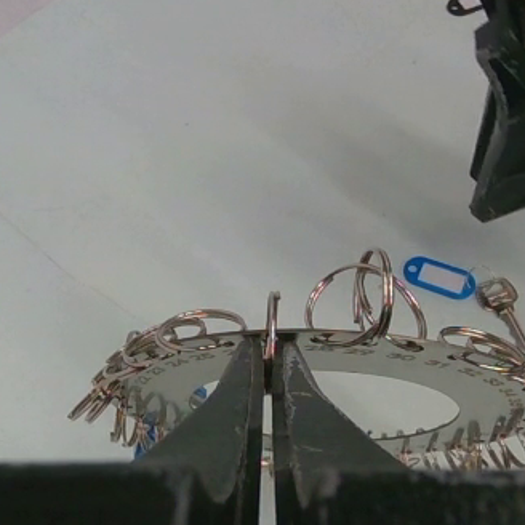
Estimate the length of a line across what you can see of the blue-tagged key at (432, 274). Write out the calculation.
Actual size ≈ 4.7 cm
Edge pixels: (406, 265), (473, 289)
Apparent size = √((473 − 406)² + (289 − 265)²) = 71 px
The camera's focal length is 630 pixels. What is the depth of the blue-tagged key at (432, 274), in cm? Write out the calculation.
Distance from the camera = focal length × actual size / apparent size = 630 × 4.7 / 71 = 41.7 cm
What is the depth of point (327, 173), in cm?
47.0
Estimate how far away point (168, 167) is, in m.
0.491
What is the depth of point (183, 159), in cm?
49.3
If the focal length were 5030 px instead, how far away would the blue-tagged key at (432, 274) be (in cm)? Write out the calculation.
Distance from the camera = focal length × actual size / apparent size = 5030 × 4.7 / 71 = 333.0 cm
